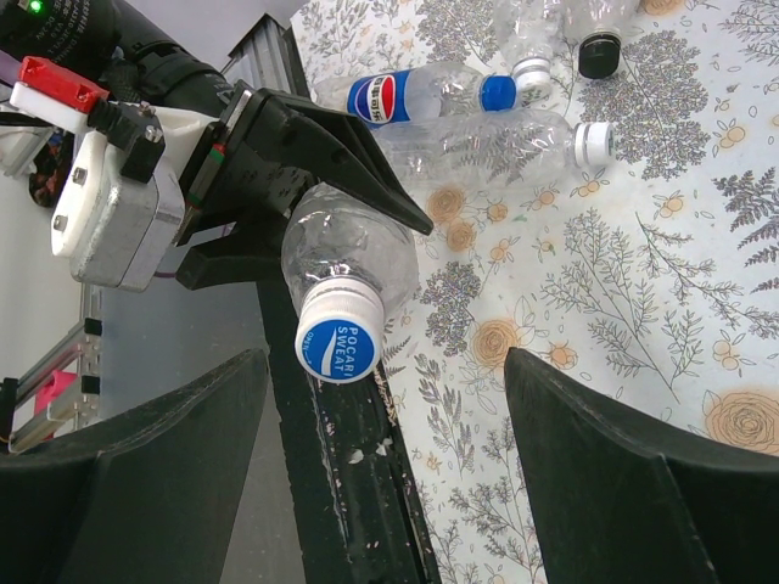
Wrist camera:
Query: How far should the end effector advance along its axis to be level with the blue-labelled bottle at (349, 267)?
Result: In the pointing direction, the distance still to close between the jaws and the blue-labelled bottle at (349, 267) is 5.0cm.
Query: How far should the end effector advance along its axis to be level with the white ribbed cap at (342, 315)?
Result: In the pointing direction, the distance still to close between the jaws and the white ribbed cap at (342, 315) is 1.5cm.
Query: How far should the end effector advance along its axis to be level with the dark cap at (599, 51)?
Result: In the pointing direction, the distance still to close between the jaws and the dark cap at (599, 51) is 29.9cm.
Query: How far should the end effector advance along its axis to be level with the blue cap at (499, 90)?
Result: In the pointing direction, the distance still to close between the jaws and the blue cap at (499, 90) is 31.2cm.
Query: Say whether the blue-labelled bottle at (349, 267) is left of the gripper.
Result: yes
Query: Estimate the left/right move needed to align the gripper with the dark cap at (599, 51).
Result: Lining my fingers up with the dark cap at (599, 51) takes a sideways move of 16.1cm right.
